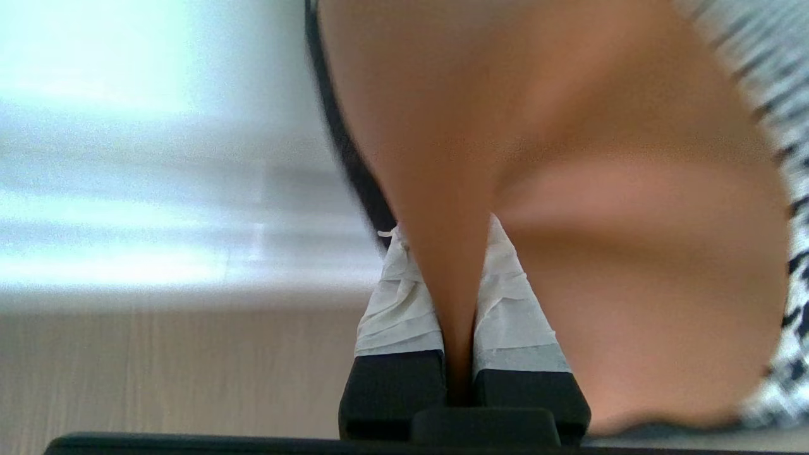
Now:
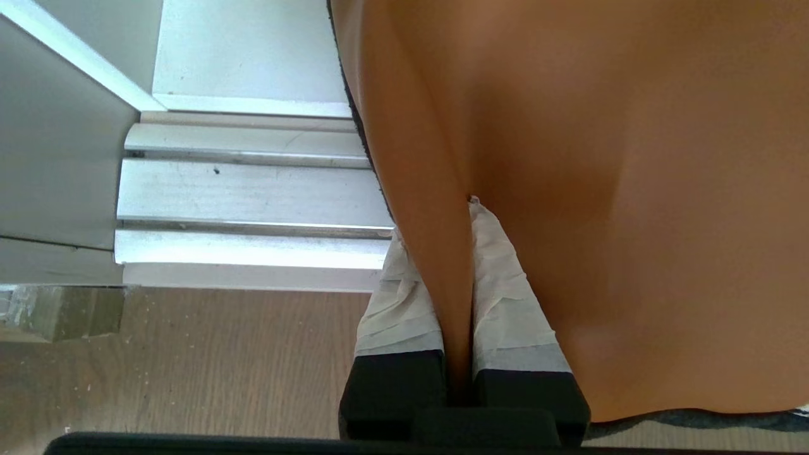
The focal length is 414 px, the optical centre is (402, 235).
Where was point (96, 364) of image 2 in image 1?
out of view
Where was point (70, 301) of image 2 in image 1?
out of view
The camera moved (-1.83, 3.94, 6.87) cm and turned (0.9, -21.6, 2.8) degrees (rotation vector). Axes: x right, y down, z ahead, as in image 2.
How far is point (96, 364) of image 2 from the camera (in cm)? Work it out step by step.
In image 1: out of view, so can't triangulate
Estimated depth ≈ 19.9 cm
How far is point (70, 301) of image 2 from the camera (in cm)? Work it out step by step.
In image 1: out of view, so can't triangulate
Estimated depth ≈ 17.9 cm
